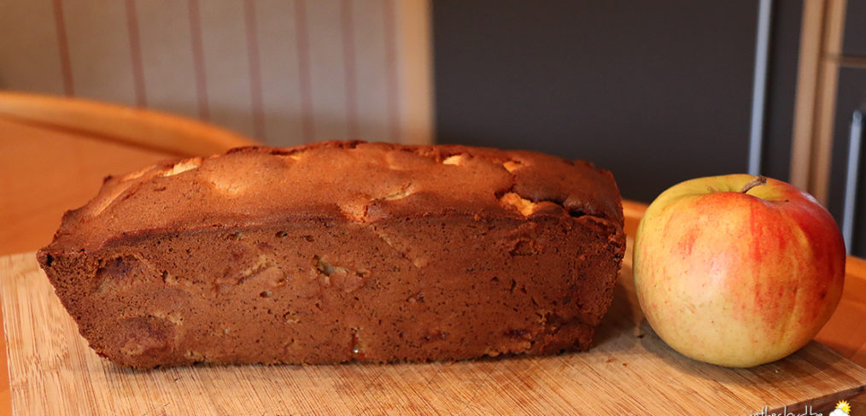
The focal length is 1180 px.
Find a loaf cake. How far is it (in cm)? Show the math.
Location: (341, 258)
Edge pixels: (42, 266), (622, 245)
Size in pixels = sqrt((622 - 42)^2 + (266 - 245)^2) = 580 px
Real size ≈ 25.0 cm
Distance from the camera = focal length * real size / size in pixels = 1180 * 25.0 / 580 = 50.9 cm
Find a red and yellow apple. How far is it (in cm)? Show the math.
Location: (738, 268)
Edge pixels: (632, 266), (844, 273)
Size in pixels = sqrt((844 - 632)^2 + (273 - 266)^2) = 212 px
Real size ≈ 8.6 cm
Distance from the camera = focal length * real size / size in pixels = 1180 * 8.6 / 212 = 47.9 cm
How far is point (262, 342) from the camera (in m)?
0.51
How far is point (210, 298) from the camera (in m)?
0.51
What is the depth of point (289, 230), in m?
0.49
